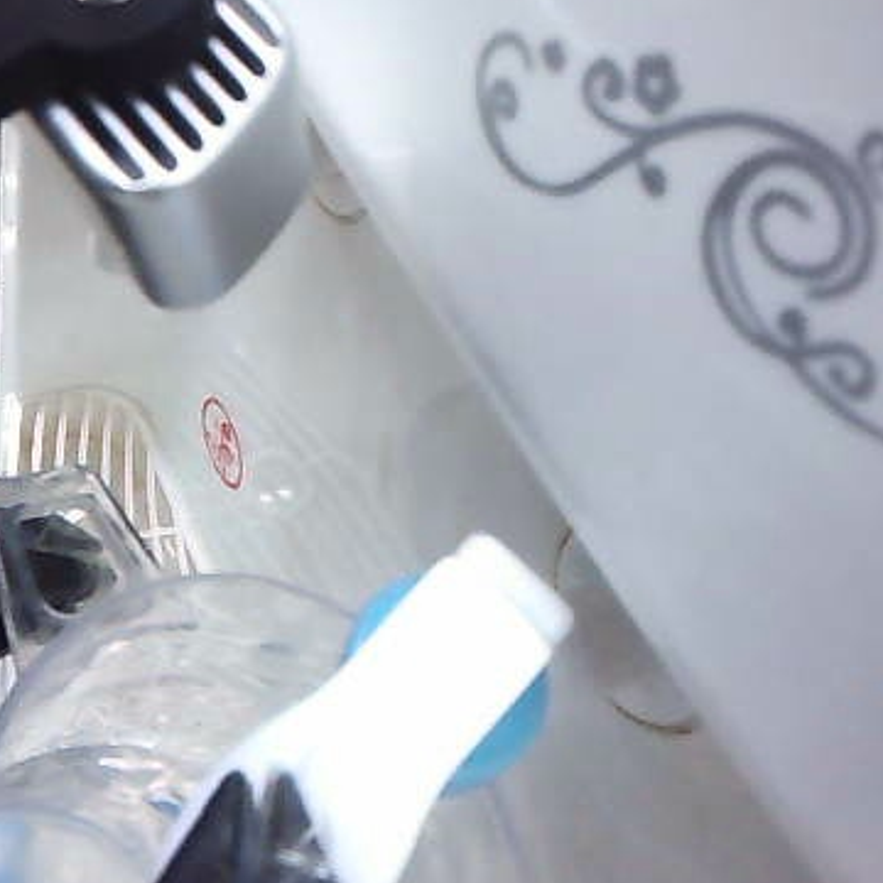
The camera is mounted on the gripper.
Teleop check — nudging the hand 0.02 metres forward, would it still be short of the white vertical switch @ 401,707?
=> Nope.
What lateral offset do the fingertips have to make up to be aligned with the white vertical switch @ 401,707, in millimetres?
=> right 13
